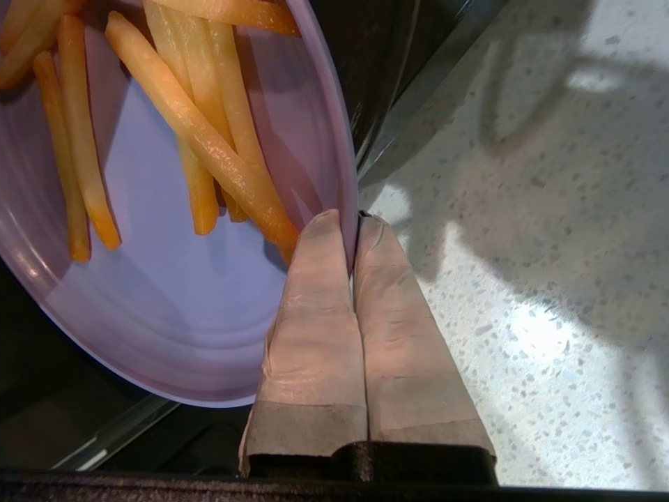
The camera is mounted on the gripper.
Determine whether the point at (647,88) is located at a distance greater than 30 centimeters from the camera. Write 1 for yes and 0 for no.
0
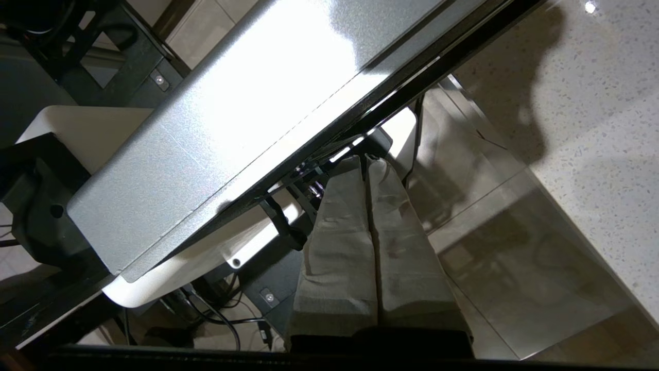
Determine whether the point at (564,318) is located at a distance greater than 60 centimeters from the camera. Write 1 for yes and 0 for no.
1
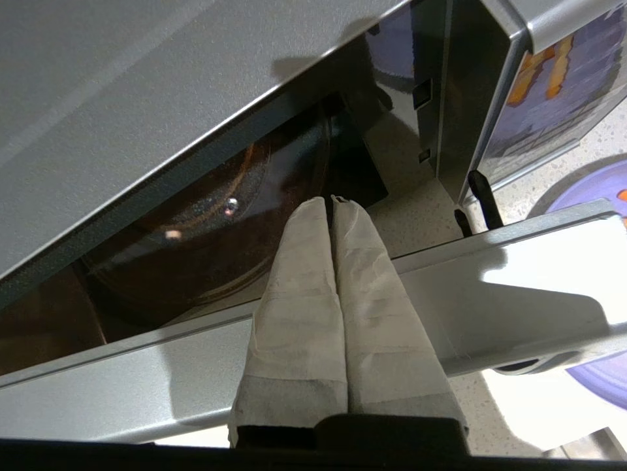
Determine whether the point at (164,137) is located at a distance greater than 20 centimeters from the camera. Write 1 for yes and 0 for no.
0
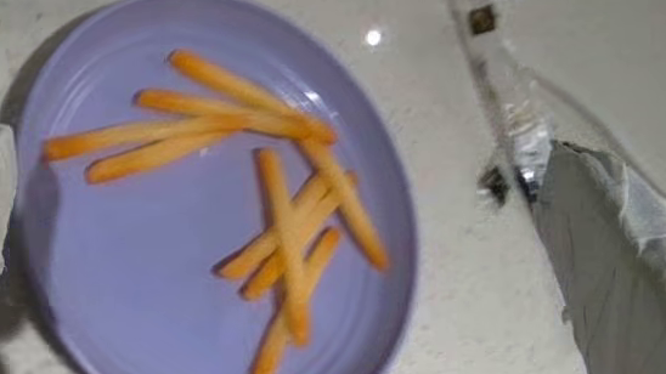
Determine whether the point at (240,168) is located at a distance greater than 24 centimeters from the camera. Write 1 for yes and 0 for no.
1
